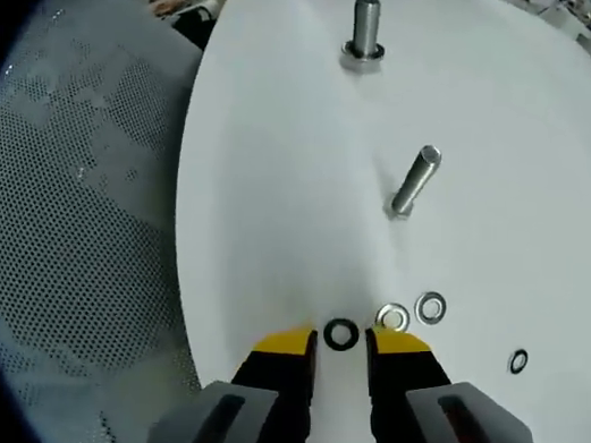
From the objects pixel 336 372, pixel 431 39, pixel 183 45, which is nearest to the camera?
pixel 336 372

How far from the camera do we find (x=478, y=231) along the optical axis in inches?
4.88

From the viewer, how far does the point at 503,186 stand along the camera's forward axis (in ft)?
0.421

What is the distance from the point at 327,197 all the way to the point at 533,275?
6.53 inches

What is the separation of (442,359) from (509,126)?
0.209 metres

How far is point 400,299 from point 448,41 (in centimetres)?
29.9

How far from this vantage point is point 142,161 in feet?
0.588

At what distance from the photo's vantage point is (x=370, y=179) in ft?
0.478

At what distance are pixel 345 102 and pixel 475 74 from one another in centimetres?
16.1

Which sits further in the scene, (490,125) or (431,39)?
(431,39)

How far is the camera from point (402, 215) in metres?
0.136

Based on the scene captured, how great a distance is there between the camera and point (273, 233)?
0.145 metres

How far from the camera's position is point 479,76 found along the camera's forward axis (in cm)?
16.2

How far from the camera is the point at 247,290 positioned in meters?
0.138

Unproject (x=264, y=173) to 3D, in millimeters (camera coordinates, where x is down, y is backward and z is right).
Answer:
(-32, -158, -21)

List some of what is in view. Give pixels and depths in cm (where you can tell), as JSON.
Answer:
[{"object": "grey mesh chair", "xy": [65, 236]}, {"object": "dark washer", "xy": [340, 334], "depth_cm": 12.2}]

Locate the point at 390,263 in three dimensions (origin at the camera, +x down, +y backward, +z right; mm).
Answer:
(24, -129, 54)

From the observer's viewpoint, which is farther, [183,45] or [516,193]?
[183,45]
